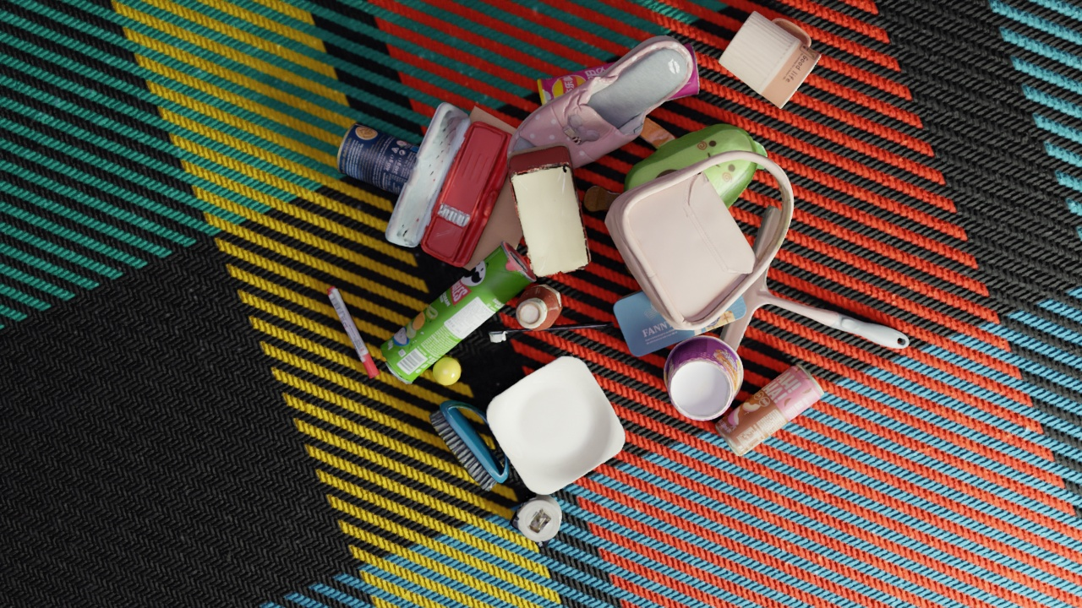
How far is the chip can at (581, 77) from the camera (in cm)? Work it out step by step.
Opposite edges: (542, 104), (697, 66)
Real size across the view ≈ 21.7 cm
Apparent size = √((697 − 542)² + (104 − 66)²) = 160 px
Focal length ≈ 780 px
Distance from the camera = focal length × real size ÷ apparent size = 780 × 21.7 ÷ 160 = 105.8 cm
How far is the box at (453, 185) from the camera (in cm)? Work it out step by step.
Opposite edges: (451, 104), (451, 265)
Real size across the view ≈ 22.0 cm
Apparent size = 265 − 104 = 161 px
Distance from the camera = focal length × real size ÷ apparent size = 780 × 22.0 ÷ 161 = 106.6 cm
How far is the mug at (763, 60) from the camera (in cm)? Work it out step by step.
Opposite edges: (738, 29), (804, 80)
Real size across the view ≈ 11.1 cm
Apparent size = √((804 − 738)² + (80 − 29)²) = 83 px
Distance from the camera = focal length × real size ÷ apparent size = 780 × 11.1 ÷ 83 = 104.3 cm
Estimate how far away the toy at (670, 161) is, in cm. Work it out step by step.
Opposite edges: (590, 187), (750, 182)
Real size across the view ≈ 21.6 cm
Apparent size = √((750 − 590)² + (187 − 182)²) = 160 px
Distance from the camera = focal length × real size ÷ apparent size = 780 × 21.6 ÷ 160 = 105.3 cm
